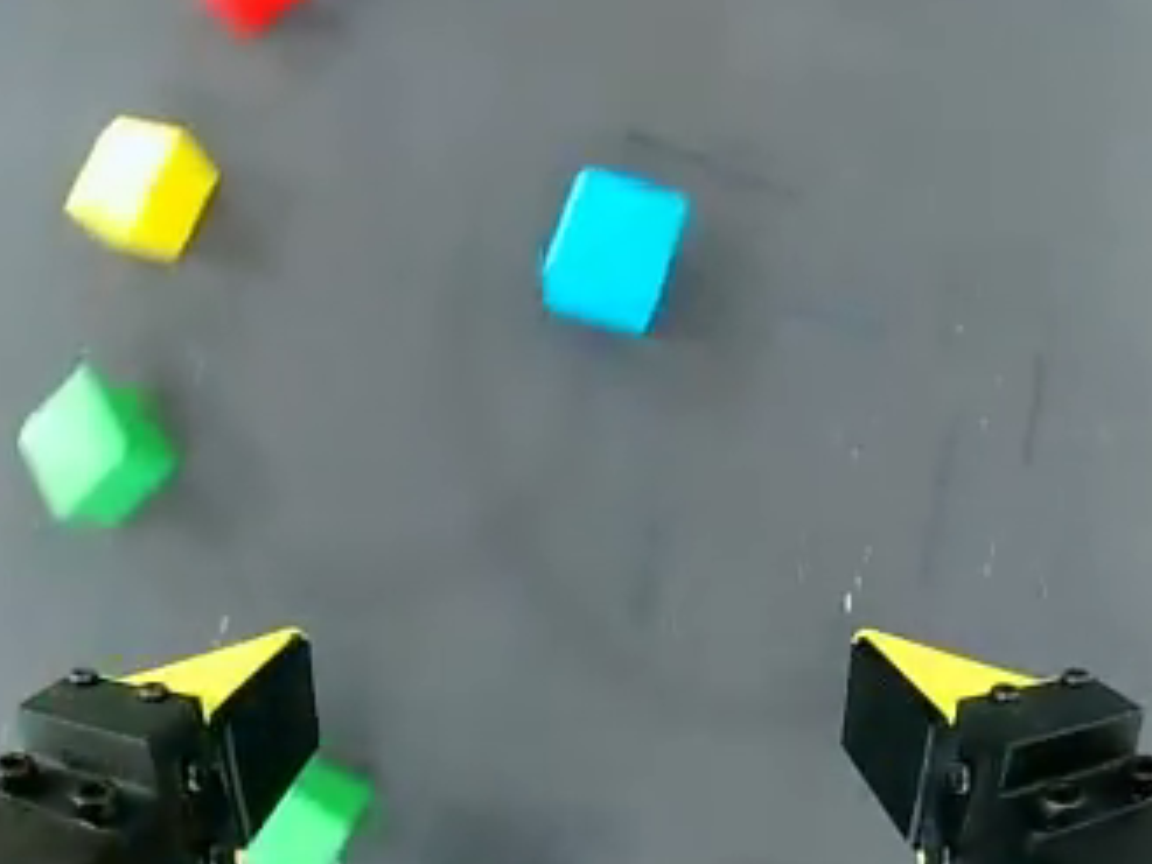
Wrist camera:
In camera coordinates, the blue cube at (614, 253) has a depth of 18 cm.
From the image, the width of the blue cube at (614, 253) is estimated at 3 cm.
